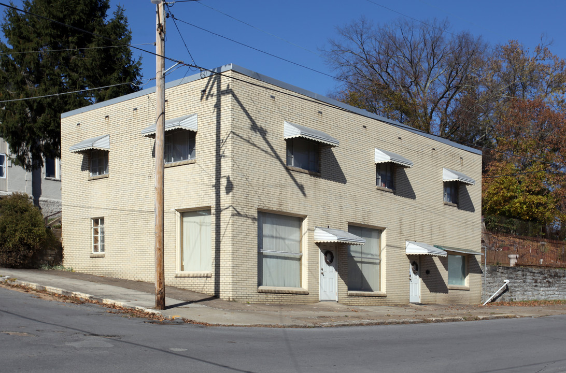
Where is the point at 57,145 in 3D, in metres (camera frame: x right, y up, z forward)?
(-11.84, 2.13, 31.41)

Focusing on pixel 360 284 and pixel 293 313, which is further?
pixel 360 284

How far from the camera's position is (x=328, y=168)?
68.0 feet

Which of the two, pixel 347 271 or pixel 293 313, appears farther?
pixel 347 271

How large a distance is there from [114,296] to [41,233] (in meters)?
7.00

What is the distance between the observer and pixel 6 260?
68.2 feet

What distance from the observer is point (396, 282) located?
23.5m

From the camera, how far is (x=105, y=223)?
21109 mm

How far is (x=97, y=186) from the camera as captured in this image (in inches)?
845

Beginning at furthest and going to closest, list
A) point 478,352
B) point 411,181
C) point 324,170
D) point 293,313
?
point 411,181 → point 324,170 → point 293,313 → point 478,352

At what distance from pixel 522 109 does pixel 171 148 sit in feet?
95.3

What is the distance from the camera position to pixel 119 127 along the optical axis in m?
21.0

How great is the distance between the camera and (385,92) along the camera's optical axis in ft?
145

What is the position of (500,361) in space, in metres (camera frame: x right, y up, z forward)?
(3.84, -3.09, 10.55)

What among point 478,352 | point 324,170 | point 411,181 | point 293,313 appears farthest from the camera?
point 411,181

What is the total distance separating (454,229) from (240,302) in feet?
43.7

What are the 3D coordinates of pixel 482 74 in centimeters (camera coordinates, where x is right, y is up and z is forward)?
(1523, 855, 4566)

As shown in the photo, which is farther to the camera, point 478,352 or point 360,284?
point 360,284

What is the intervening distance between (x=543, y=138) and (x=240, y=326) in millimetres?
32339

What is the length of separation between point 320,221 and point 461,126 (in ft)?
91.6

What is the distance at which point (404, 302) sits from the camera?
23.7 m

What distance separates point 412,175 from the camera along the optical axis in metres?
24.7

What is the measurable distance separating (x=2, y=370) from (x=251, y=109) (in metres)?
12.1
